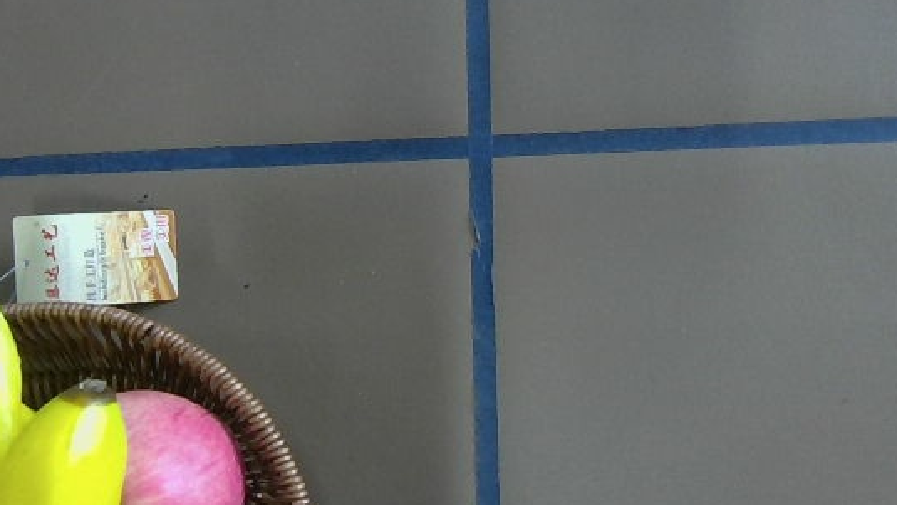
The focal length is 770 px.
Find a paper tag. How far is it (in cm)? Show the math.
Location: (93, 257)
Edges: (16, 262), (175, 255)
Apparent size = √((175 − 16)² + (262 − 255)²) = 159 px
True size ≈ 7.1 cm
Distance from the camera = focal length × true size / apparent size = 770 × 7.1 / 159 = 34.4 cm
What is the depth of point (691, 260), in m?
0.34
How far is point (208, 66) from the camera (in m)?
0.36
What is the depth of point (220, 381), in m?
0.32
